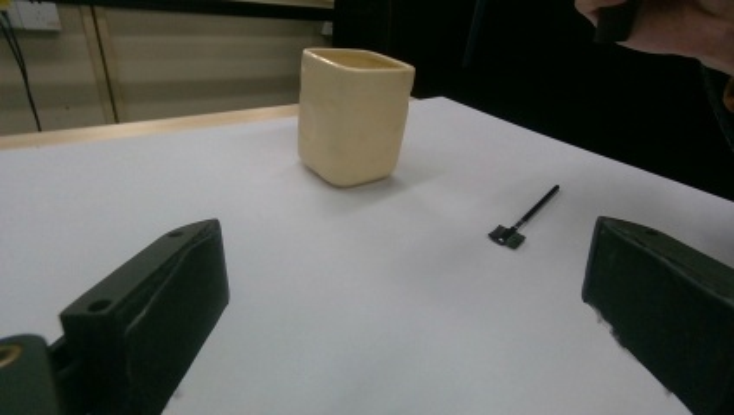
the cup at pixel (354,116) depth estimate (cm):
31.1
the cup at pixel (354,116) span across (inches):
3.9
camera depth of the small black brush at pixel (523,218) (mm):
347
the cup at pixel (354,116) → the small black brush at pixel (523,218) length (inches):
7.1
